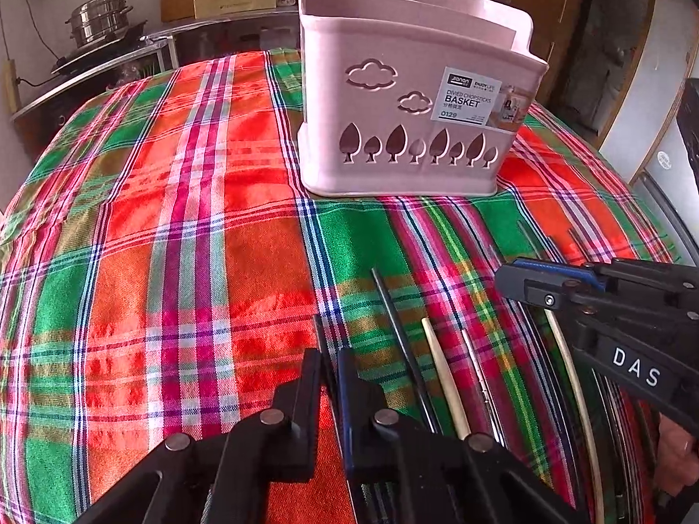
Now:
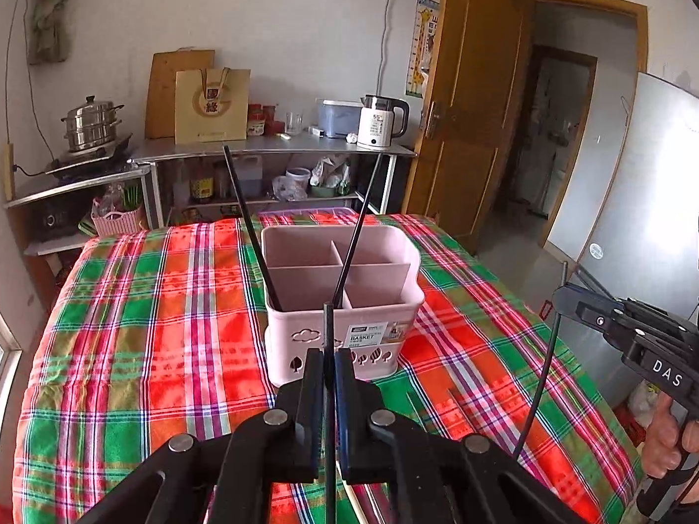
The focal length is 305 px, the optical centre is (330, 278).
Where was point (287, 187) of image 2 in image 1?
hidden
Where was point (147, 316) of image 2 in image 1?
[135, 137]
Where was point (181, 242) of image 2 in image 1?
[194, 72]
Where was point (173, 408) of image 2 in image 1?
[138, 232]
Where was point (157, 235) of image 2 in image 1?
[166, 73]
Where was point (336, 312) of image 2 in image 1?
[426, 32]
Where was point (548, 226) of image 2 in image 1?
[598, 140]
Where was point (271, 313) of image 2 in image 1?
[311, 24]
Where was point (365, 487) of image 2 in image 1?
[476, 372]
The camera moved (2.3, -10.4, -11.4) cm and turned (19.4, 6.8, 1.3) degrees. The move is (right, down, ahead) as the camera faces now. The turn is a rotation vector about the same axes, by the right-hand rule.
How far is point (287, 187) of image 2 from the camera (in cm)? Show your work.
Match in image 1: hidden, so can't triangulate
Depth by eye ≈ 147.9 cm
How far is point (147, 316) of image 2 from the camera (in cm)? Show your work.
Match in image 1: (135, 137)
Lens distortion: too large to triangulate
Depth by eye ≈ 34.9 cm
